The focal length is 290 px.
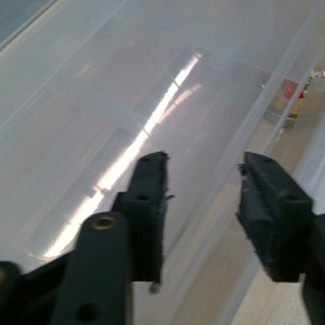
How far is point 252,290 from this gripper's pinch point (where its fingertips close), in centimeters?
15.6

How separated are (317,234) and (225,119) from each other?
24.5cm

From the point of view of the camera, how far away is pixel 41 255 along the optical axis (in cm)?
26.9

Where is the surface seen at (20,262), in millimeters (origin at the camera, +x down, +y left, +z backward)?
(89, 126, -269)

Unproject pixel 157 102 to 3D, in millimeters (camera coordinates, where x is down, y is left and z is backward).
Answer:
(-68, 5, -331)

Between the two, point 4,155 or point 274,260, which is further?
point 4,155

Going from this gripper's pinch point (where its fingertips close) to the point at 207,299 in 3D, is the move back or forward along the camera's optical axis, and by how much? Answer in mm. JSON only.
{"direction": "forward", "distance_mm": 116}

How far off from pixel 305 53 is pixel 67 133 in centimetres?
28.6

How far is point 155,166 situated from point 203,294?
16.8 cm

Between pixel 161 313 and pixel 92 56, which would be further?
pixel 92 56

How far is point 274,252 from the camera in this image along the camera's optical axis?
3.14 inches

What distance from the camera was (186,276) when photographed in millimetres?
239

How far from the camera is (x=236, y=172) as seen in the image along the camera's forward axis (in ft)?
0.902

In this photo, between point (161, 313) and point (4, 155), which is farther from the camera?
point (4, 155)

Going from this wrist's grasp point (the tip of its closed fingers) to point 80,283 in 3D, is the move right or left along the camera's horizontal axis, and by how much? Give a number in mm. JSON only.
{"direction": "left", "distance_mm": 32}

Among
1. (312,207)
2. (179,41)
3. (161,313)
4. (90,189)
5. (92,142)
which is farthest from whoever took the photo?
(179,41)

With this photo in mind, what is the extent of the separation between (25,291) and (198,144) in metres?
0.245

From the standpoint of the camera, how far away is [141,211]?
0.080 m

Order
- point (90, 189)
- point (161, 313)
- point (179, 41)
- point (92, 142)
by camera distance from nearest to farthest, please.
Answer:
point (161, 313) → point (90, 189) → point (92, 142) → point (179, 41)

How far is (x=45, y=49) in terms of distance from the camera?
40.5 cm

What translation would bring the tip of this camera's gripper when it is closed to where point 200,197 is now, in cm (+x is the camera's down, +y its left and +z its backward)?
(2.4, -2.0, -15.6)

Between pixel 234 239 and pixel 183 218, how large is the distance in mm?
48

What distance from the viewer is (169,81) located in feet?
1.125

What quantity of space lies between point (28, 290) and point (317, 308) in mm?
69

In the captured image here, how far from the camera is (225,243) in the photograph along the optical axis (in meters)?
0.246

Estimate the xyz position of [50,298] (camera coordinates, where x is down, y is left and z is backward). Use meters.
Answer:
(0.031, 0.025, -0.067)

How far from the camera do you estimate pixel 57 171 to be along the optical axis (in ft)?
1.014
